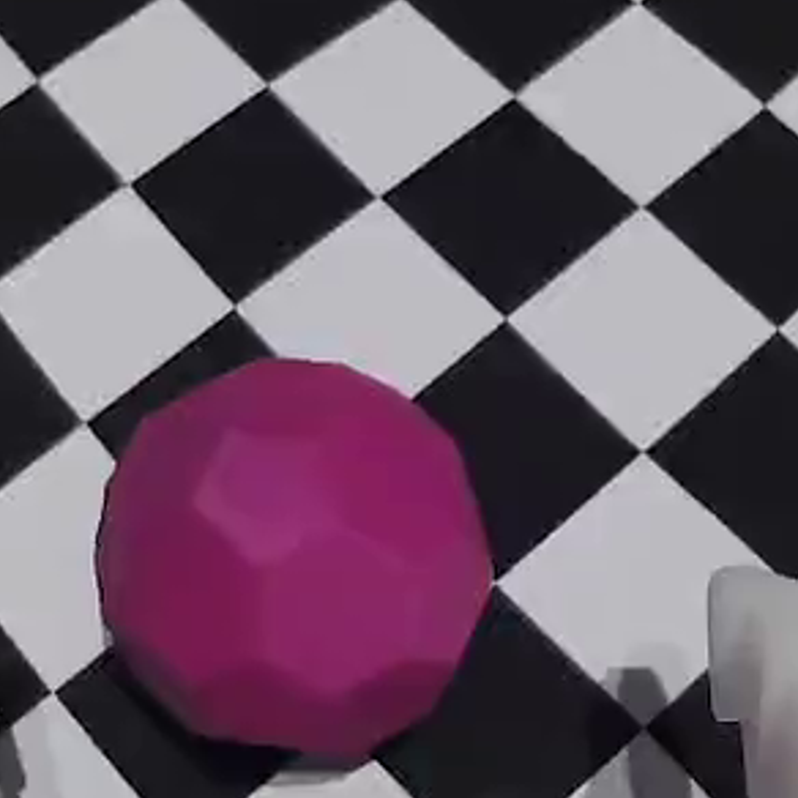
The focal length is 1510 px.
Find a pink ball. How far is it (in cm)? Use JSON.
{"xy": [296, 572], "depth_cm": 11.0}
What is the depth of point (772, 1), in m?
0.175
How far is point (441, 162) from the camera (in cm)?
16.2
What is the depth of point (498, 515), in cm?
14.5
